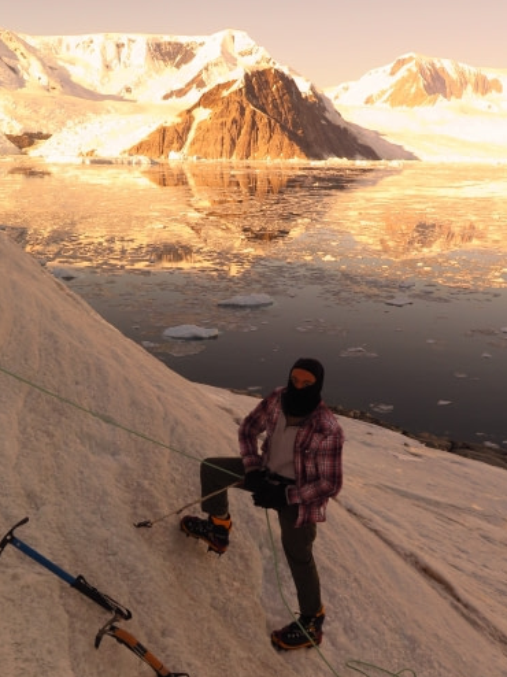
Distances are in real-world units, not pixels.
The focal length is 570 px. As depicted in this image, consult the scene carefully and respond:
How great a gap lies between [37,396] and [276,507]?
5.26ft

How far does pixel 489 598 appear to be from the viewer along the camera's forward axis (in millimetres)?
4222

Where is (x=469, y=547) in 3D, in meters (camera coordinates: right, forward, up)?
(1.87, 5.02, -1.81)

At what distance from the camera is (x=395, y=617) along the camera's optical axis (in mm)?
3327

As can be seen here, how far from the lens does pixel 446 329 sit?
40.2 feet

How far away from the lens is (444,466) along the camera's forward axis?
6846mm

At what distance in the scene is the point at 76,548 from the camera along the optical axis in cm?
262

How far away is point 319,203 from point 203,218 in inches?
380

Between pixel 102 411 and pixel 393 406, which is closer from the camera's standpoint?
pixel 102 411

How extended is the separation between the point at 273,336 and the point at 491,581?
7.79m

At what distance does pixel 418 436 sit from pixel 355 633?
17.6 ft

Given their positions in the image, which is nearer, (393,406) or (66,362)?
(66,362)

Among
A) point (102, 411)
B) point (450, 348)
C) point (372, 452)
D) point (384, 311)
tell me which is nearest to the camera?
point (102, 411)

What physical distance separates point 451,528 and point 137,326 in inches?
323

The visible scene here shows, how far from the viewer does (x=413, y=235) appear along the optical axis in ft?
75.4

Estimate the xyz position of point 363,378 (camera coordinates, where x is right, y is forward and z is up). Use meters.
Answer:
(1.92, 10.04, -0.70)

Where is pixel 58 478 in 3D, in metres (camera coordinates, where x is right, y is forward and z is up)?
(-1.01, 2.92, -0.73)

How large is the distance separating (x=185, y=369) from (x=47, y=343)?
6147mm

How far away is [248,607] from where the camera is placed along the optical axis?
2886 mm

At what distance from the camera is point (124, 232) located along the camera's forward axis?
22.7 m

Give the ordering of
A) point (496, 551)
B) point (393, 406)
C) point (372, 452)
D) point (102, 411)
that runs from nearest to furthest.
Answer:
point (102, 411) < point (496, 551) < point (372, 452) < point (393, 406)

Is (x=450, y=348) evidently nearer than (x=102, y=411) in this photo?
No

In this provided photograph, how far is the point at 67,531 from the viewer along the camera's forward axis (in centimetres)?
268
